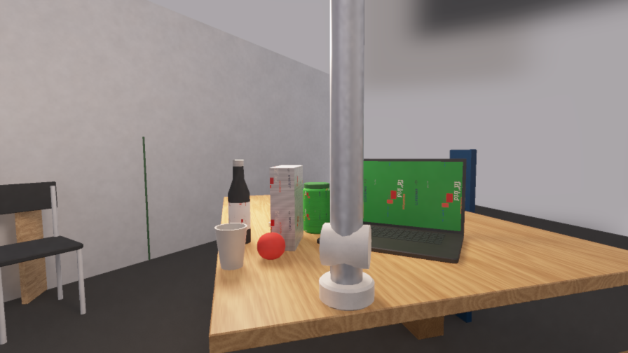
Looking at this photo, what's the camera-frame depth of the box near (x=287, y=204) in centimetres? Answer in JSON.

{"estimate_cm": 78.5}

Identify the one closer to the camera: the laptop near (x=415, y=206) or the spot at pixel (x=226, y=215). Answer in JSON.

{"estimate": "laptop near (x=415, y=206)"}

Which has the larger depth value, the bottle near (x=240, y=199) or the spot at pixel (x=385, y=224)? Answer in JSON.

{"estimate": "spot at pixel (x=385, y=224)"}

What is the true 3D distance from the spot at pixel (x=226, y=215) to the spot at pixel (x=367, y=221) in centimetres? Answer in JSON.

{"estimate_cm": 57.7}

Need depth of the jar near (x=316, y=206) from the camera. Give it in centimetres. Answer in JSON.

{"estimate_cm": 94.4}

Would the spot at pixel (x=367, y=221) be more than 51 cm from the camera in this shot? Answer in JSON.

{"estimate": true}

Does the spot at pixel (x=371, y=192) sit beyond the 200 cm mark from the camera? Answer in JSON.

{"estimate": false}

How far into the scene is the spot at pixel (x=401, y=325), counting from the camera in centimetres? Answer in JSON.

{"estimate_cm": 187.3}

